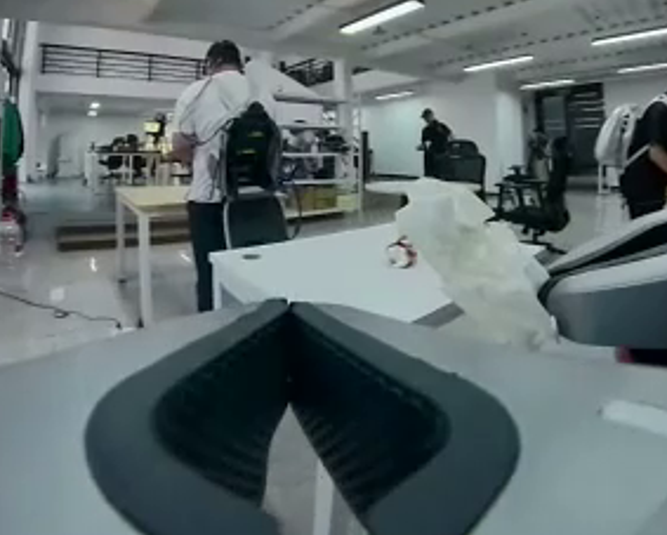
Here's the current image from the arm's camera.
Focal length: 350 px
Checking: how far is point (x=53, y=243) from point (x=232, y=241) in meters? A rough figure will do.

3.1m.

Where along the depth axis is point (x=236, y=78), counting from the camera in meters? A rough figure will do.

1.5m.

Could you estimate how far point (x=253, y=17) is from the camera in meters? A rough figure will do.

3.8m.

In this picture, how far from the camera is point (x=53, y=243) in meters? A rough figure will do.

3.3m.

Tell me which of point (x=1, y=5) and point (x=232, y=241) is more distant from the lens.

Point (x=1, y=5).

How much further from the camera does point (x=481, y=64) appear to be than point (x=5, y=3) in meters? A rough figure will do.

2.2m.

